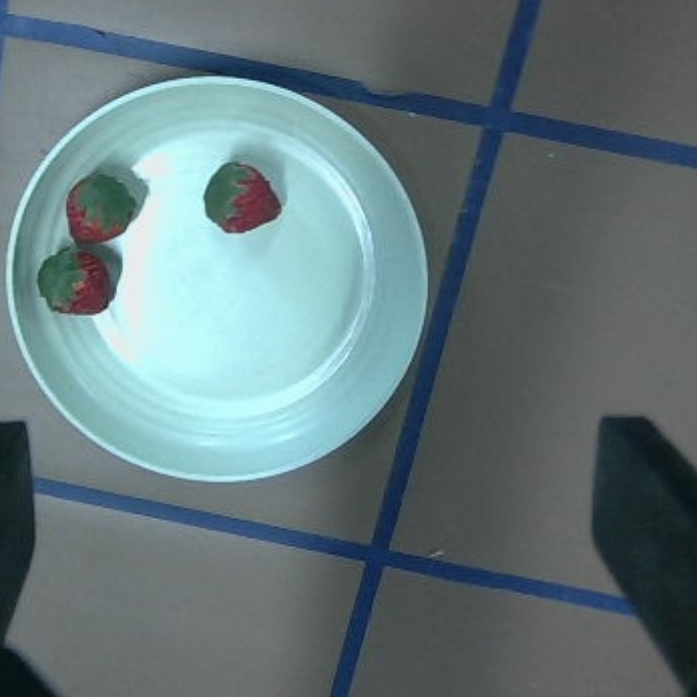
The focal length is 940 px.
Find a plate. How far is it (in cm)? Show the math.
Position in the image: (242, 352)
Edges: (7, 279), (426, 279)
Size in pixels = 426 - 7 = 419 px
Real size ≈ 19.6 cm
Distance from the camera = focal length × real size / size in pixels = 940 × 19.6 / 419 = 44.0 cm
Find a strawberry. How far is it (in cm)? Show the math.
Position in the image: (242, 201)
Edges: (208, 218), (265, 180)
Size in pixels = √((265 - 208)² + (218 - 180)²) = 69 px
Real size ≈ 3.1 cm
Distance from the camera = focal length × real size / size in pixels = 940 × 3.1 / 69 = 42.2 cm
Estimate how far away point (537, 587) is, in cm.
49.4
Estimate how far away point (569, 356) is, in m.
0.460
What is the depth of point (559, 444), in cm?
47.2
